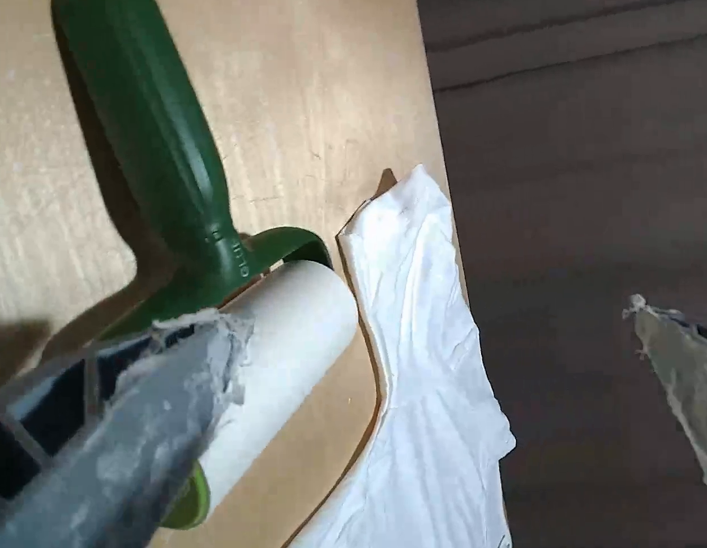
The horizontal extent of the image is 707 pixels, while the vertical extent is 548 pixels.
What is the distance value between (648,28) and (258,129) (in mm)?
899

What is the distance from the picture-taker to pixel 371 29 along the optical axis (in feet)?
1.265

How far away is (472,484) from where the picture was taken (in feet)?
1.559

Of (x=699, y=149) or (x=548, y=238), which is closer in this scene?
(x=699, y=149)

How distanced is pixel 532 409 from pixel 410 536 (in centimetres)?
91.3

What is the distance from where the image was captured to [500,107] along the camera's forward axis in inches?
40.29

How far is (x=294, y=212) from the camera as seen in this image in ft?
0.918

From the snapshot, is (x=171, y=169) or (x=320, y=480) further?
(x=320, y=480)

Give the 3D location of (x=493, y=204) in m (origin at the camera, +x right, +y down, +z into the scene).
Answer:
(0.279, -0.132, 1.095)

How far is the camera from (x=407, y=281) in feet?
1.198

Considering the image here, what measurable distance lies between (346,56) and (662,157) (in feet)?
2.705

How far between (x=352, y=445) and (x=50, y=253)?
196 mm

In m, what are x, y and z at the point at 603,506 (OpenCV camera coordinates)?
(0.532, 0.525, 1.177)

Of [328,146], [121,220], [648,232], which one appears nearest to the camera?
[121,220]

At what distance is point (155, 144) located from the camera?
0.552 ft

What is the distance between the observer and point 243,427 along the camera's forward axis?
16.9 cm

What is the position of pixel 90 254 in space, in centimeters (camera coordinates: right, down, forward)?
(-8.1, -0.5, 17.8)

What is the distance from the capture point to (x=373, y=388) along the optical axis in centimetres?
34.0

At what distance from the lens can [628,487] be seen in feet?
3.747

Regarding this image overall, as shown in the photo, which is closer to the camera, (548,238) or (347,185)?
(347,185)

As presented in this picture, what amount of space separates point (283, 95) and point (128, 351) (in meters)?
0.208

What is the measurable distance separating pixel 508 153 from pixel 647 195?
0.284 metres

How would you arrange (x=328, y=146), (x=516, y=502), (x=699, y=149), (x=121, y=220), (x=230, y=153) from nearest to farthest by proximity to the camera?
(x=121, y=220) → (x=230, y=153) → (x=328, y=146) → (x=699, y=149) → (x=516, y=502)
